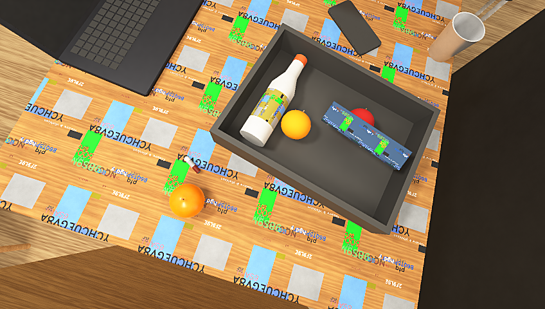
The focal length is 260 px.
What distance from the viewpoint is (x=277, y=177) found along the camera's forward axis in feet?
1.858

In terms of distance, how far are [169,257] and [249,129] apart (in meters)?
0.301

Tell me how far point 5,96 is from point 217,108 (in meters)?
1.686

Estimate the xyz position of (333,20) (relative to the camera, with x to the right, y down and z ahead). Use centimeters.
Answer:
(16.1, -35.5, 69.3)

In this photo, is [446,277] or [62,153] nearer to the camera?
[62,153]

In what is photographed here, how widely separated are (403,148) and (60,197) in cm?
69.3

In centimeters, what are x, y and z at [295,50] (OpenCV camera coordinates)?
(5.5, -25.0, 63.0)

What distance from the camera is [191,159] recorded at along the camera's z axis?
1.870ft

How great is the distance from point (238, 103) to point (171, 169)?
20.1 cm

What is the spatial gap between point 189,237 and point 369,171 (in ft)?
1.365

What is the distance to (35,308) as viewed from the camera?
20.83 inches

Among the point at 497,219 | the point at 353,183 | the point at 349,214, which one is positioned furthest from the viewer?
the point at 497,219

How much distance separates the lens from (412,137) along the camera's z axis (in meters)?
0.602

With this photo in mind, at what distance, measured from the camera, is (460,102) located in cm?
111.1

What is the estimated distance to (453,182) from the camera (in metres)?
1.000

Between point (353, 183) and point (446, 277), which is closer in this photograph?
point (353, 183)

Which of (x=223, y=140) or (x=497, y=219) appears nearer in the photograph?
(x=223, y=140)

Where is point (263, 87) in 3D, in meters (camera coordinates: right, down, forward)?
(-0.021, -0.161, 0.625)

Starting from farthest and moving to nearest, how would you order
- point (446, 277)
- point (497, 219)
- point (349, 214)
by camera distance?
point (446, 277) → point (497, 219) → point (349, 214)

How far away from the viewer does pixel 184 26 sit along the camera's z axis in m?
0.634

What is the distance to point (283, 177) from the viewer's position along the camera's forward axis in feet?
1.748

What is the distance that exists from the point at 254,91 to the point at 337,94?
202 millimetres

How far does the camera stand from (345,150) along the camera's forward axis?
0.606 m
